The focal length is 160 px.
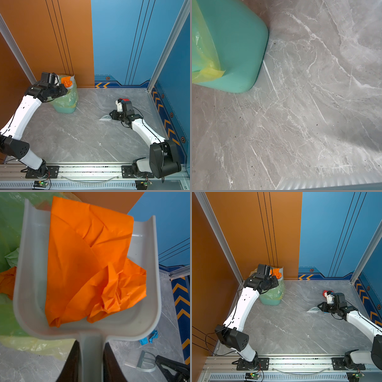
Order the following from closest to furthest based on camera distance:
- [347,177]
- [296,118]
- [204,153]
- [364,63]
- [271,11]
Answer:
[347,177]
[364,63]
[296,118]
[271,11]
[204,153]

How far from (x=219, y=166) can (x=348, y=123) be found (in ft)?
1.159

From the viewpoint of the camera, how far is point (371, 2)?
25.1 centimetres

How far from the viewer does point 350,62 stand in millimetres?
251

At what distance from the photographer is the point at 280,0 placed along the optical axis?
17.31 inches

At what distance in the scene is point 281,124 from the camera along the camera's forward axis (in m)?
0.327

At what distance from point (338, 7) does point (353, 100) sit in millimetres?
172

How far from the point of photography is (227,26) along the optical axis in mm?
360

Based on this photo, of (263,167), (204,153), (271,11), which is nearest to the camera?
(263,167)

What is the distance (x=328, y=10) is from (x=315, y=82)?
5.27 inches

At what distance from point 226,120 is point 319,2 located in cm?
35.1

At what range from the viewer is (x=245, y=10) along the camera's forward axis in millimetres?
390

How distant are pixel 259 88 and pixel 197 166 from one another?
297mm

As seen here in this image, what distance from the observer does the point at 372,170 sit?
18.7 centimetres

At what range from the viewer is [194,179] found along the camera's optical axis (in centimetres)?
52.0

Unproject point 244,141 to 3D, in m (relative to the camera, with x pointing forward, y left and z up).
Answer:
(0.399, 0.090, -0.100)

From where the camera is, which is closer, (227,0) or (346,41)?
(346,41)

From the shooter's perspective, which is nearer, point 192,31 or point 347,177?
point 347,177

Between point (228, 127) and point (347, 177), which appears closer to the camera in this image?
point (347, 177)

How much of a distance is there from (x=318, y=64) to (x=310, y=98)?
0.197 feet

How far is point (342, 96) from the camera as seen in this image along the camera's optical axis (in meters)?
0.245

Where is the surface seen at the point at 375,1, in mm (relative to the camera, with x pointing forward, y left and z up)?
(246, -141, 140)

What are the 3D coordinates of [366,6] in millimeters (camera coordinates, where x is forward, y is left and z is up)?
(255, -130, 136)
